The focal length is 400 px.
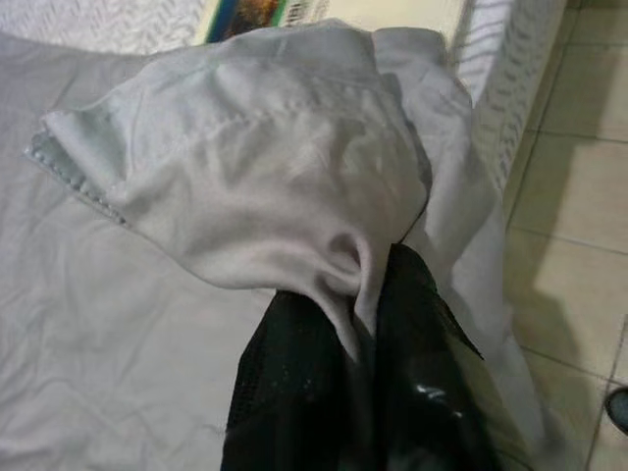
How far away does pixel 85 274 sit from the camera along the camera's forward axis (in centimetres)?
38.4

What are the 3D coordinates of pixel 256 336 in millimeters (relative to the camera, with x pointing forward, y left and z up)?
(64, 10, -16)

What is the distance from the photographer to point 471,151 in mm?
127

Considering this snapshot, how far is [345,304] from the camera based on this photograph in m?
0.068

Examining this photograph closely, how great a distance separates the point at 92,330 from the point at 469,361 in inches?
14.08

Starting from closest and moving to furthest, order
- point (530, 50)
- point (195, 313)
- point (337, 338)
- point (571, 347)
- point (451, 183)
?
point (337, 338), point (451, 183), point (195, 313), point (530, 50), point (571, 347)

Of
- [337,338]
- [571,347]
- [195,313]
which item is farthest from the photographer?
[571,347]

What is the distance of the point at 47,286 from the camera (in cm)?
42.3

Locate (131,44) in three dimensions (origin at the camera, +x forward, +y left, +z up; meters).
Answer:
(0.530, 0.251, 0.257)

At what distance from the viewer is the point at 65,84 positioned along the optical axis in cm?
54.2

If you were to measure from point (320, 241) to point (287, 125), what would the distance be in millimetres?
30

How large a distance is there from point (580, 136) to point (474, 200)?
83.7cm

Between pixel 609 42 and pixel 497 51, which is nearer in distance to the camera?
pixel 497 51

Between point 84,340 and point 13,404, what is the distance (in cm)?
12.9

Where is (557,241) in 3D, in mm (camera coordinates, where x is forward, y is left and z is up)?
(730, -442, -11)

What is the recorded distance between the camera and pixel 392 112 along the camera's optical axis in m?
0.118

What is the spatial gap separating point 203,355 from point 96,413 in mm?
108

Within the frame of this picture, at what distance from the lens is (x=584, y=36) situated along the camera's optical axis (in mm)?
829

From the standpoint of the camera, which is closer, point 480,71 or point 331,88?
point 331,88

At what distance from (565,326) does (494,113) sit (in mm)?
493

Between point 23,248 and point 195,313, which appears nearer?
point 195,313

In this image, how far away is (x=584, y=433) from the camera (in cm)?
62.5

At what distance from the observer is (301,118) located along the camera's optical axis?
0.087m
